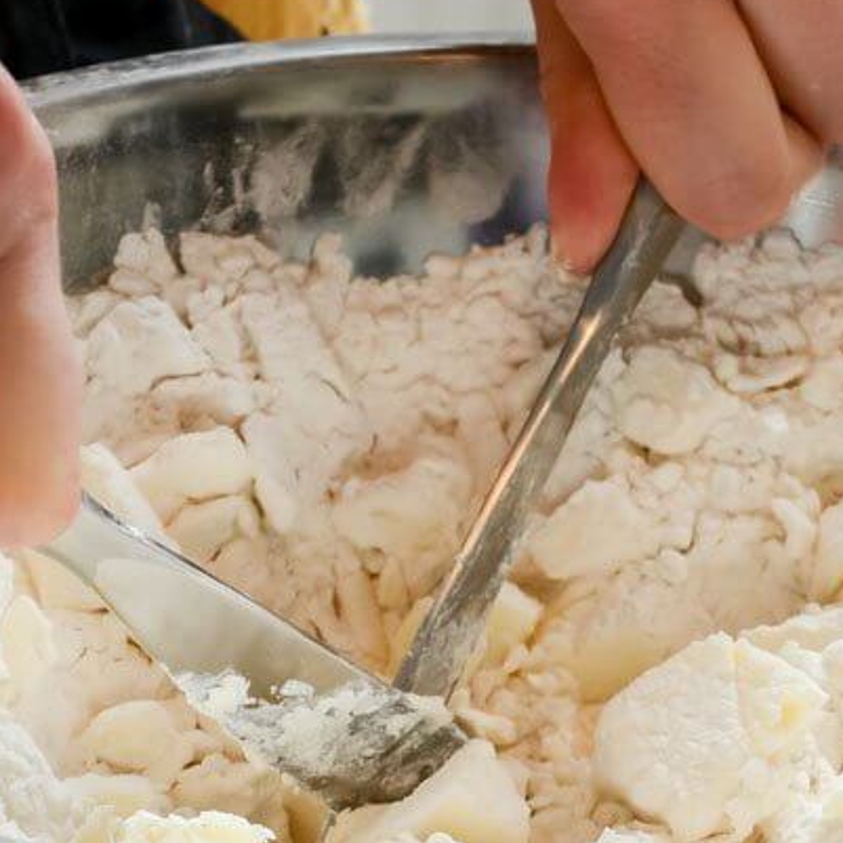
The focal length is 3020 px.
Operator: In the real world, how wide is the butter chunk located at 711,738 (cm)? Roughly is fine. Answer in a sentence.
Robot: The butter chunk located at 711,738 is roughly 4 cm across.
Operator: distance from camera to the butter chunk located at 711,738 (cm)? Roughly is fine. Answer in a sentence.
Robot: The image puts the butter chunk located at 711,738 at a depth of 55 cm.
